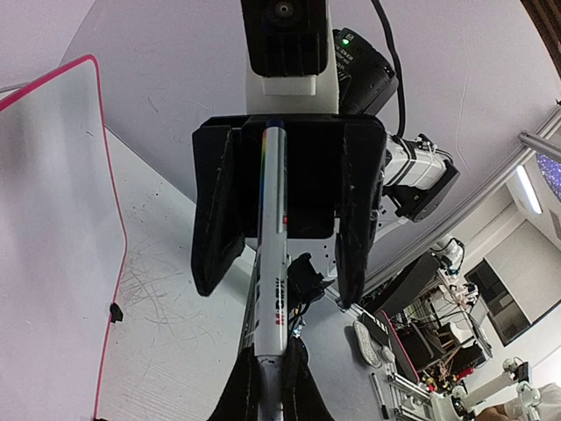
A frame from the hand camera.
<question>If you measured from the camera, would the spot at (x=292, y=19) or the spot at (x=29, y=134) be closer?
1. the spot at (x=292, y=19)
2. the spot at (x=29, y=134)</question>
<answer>1. the spot at (x=292, y=19)</answer>
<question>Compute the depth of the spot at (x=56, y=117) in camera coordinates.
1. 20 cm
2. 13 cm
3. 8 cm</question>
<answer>1. 20 cm</answer>
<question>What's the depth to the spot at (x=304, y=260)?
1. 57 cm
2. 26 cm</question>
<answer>1. 57 cm</answer>
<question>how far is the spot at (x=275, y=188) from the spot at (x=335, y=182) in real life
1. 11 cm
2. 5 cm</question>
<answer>2. 5 cm</answer>
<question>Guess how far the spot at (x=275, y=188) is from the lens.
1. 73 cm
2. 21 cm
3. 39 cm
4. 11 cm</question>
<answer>4. 11 cm</answer>
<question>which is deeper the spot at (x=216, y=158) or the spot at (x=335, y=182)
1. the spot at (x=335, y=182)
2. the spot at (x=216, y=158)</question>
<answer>1. the spot at (x=335, y=182)</answer>
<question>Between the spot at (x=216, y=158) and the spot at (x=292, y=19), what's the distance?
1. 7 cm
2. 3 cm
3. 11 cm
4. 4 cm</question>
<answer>1. 7 cm</answer>
